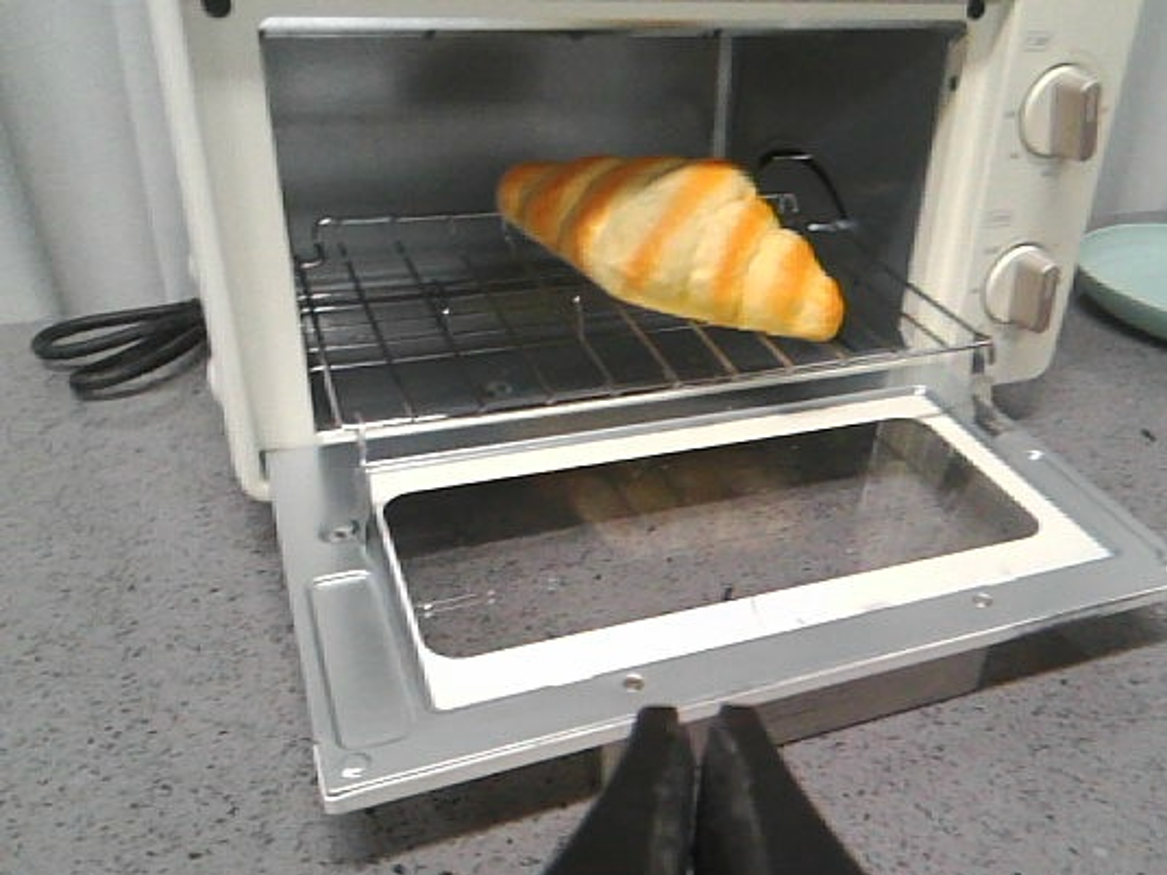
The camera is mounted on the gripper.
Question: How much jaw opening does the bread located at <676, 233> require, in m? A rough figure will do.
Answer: 0.06 meters

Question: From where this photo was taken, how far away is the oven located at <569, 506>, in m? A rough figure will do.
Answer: 0.44 meters

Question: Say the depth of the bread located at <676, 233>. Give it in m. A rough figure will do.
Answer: 0.39 meters

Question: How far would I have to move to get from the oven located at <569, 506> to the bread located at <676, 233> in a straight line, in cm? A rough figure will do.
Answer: 12 centimeters

